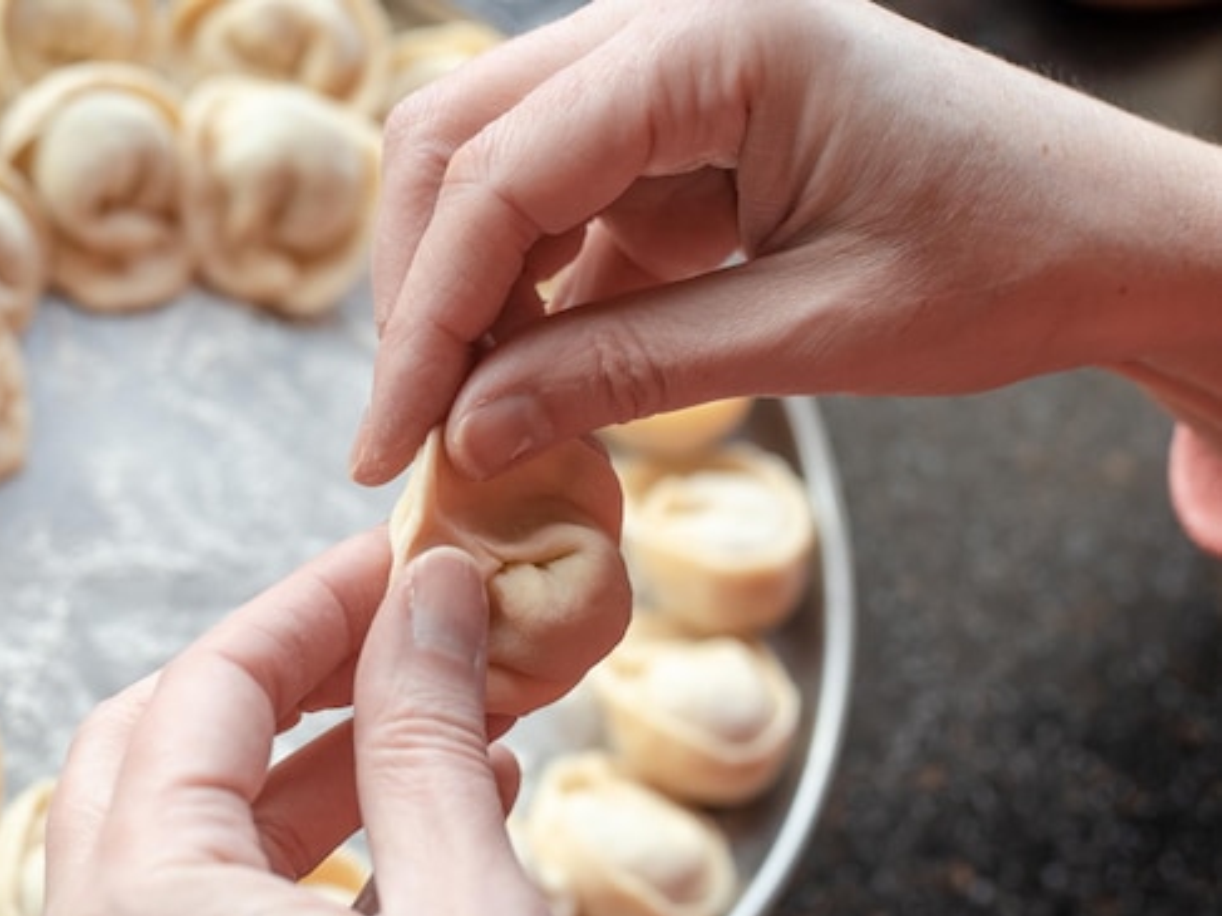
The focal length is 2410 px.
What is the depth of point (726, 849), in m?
0.420
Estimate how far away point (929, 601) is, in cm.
46.6
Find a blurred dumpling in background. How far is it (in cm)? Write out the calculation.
Location: (106, 181)
Opposite edges: (71, 66), (144, 307)
Size in the image = sqrt((144 - 71)^2 + (307 - 66)^2) = 252 px
True size: about 4.5 cm
Distance from the camera = focal length * true size / size in the image = 2410 * 4.5 / 252 = 43.0 cm
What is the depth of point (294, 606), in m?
0.289
